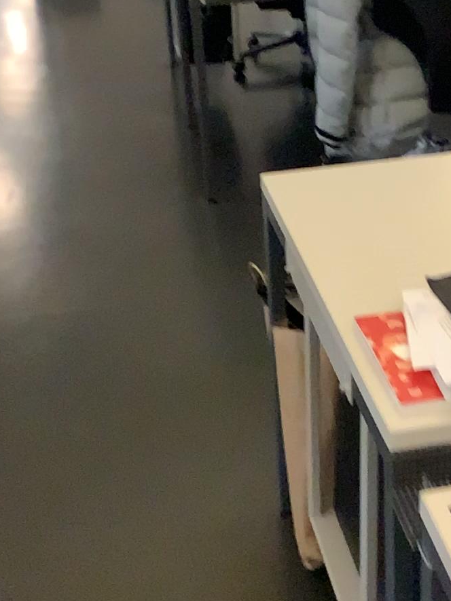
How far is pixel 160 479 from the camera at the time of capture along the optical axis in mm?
2355

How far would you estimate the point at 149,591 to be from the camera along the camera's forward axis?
2062 millimetres

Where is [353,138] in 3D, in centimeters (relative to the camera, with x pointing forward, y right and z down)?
(326, 39, -49)

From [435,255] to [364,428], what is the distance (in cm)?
29

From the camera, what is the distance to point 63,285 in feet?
10.4

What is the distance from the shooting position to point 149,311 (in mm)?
3014

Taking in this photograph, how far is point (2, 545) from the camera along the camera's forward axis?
2.21 metres

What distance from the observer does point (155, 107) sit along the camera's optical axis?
176 inches

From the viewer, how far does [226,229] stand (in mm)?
3424

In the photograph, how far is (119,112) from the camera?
447 centimetres

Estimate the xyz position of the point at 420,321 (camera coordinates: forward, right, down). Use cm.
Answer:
(135, 24, 3)

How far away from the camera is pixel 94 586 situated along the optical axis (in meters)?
2.09

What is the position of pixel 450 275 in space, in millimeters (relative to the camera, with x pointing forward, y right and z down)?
(1444, 303, -33)
